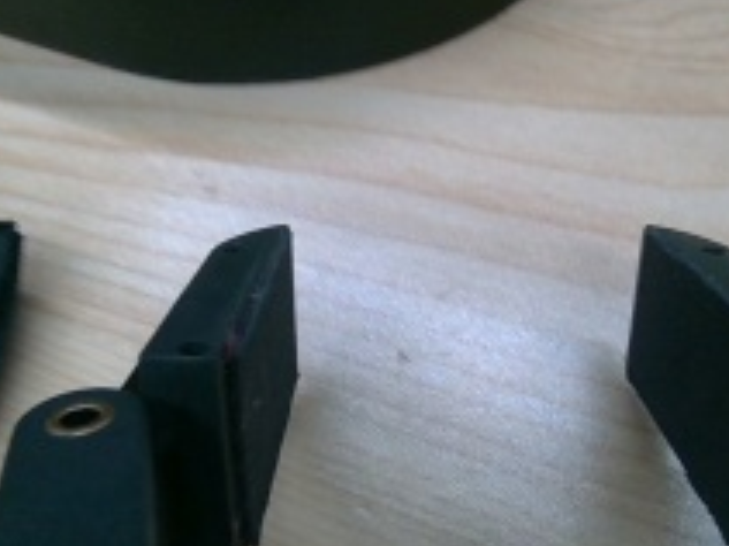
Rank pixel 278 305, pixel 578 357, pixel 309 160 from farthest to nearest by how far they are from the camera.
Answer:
pixel 309 160, pixel 578 357, pixel 278 305

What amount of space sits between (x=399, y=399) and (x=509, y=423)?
0.66 inches

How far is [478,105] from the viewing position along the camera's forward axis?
13.8 cm

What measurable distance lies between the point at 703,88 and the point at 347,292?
78 mm

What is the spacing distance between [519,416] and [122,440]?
64 mm

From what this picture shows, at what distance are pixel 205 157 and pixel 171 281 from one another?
0.026 metres

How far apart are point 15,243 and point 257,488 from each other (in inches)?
2.73

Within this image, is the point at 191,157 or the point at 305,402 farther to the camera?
the point at 191,157

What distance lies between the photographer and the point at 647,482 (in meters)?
0.104

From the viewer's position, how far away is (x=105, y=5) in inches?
5.22

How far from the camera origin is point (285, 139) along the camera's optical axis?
5.44 inches

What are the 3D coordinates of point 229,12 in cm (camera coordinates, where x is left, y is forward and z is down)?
(2.3, 12.8, -4.4)

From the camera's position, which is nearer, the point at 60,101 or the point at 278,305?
the point at 278,305

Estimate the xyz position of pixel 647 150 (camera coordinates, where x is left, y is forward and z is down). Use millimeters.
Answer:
(-50, 131, -22)

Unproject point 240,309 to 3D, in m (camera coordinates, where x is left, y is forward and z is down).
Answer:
(0.012, 0.077, 0.004)

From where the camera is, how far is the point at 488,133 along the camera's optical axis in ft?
0.443

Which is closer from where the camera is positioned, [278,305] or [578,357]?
[278,305]

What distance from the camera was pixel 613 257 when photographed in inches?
4.76

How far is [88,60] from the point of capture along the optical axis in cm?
15.1

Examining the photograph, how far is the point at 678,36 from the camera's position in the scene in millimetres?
143

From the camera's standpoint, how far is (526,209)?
0.126m

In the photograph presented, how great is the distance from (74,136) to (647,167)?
10.5 centimetres

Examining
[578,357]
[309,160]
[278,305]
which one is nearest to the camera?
[278,305]
